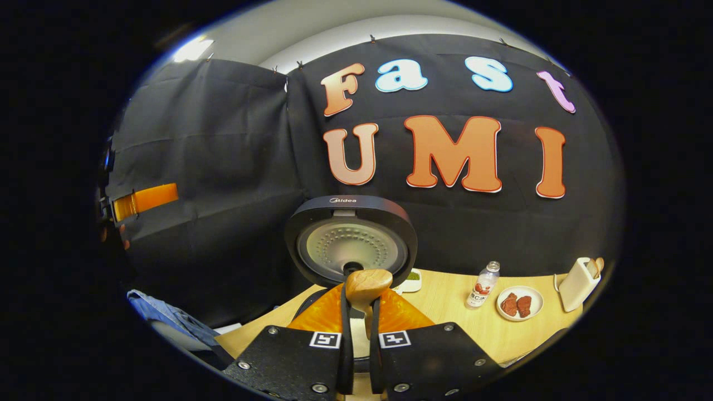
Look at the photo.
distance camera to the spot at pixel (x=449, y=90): 48.1 cm.
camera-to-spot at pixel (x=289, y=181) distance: 95.2 cm.
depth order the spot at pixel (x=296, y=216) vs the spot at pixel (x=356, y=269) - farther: The spot at pixel (x=356, y=269).
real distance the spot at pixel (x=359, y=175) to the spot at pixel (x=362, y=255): 54.9 cm.
